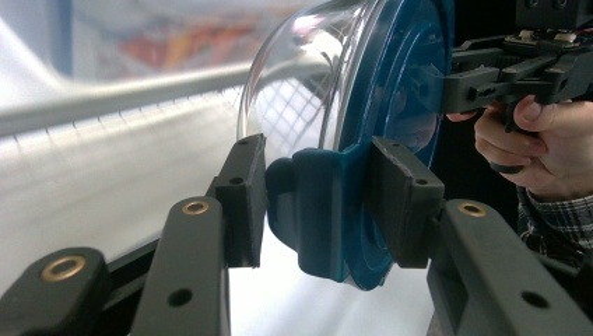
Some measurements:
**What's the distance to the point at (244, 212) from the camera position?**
About 8 centimetres.

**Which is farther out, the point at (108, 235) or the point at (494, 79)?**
The point at (108, 235).

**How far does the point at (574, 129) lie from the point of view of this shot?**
About 21 centimetres.

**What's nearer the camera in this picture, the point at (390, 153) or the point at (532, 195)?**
The point at (390, 153).

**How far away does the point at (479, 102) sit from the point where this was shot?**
About 19 centimetres.

